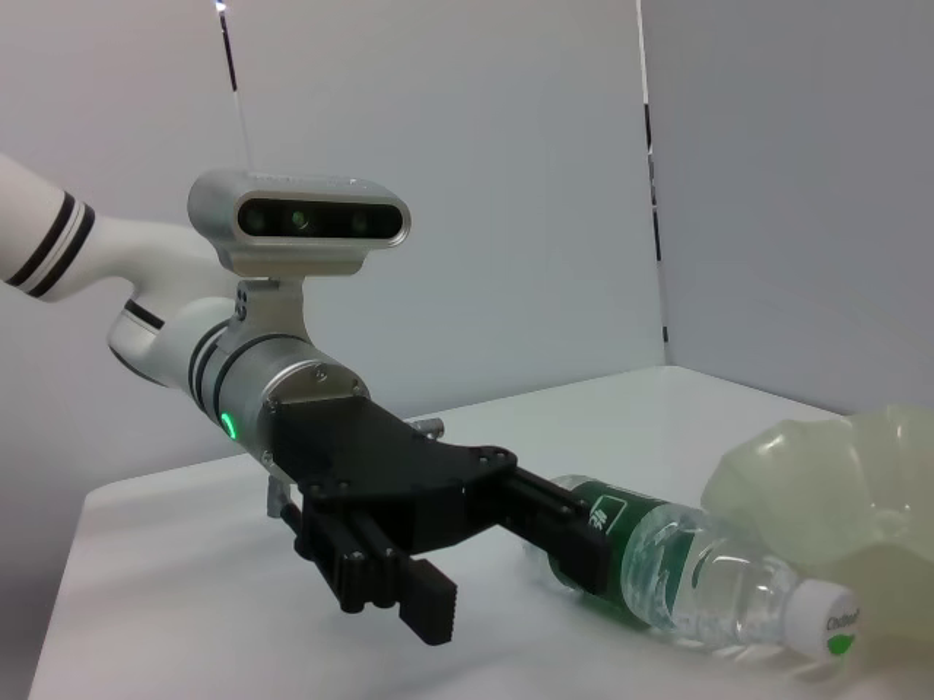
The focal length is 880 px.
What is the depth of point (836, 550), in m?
0.49
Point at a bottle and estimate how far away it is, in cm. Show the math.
Location: (698, 582)
Edge pixels: (681, 637), (716, 519)
Apparent span = sqrt((716 - 681)**2 + (637 - 519)**2) = 123 px
Actual span ~ 5.6 cm
Depth = focal length * actual span / apparent span = 880 * 5.6 / 123 = 40.1 cm
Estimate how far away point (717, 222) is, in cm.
83.3
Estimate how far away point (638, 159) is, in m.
0.91
